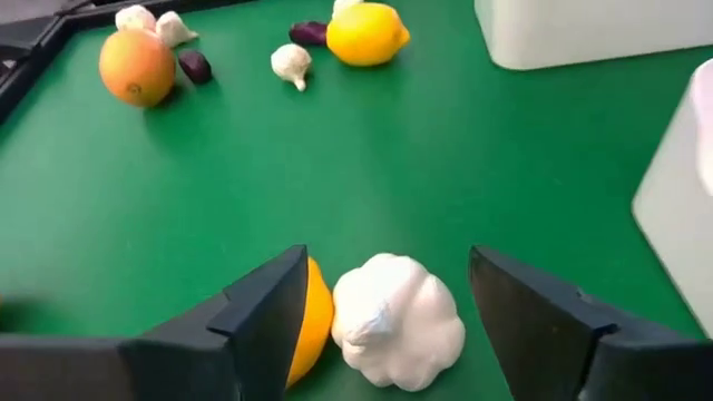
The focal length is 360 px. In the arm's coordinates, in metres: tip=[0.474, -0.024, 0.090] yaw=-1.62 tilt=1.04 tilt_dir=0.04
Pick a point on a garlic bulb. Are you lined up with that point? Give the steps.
Garlic bulb: at (398, 319)
Going straight down, the gripper lands at: (402, 320)
Gap right in the image ≈ -0.001 m
Gap up in the image ≈ 0.001 m
Image right, in the arm's axes = (cos(yaw), sin(yaw)) = (cos(-1.62), sin(-1.62)) = (-0.049, -0.999)
Image up, in the arm's axes = (-sin(yaw), cos(yaw)) = (0.999, -0.049)
Move = gap right * image right + gap up * image up = -0.001 * (-0.049, -0.999) + 0.001 * (0.999, -0.049) = (0.001, 0.001) m
Target = tip + move = (0.474, -0.024) + (0.001, 0.001) = (0.475, -0.023) m
Length of the move = sqrt(0.001^2 + 0.001^2) = 0.001 m
Lined up (within 0.02 m)? 0.001 < 0.02, so yes
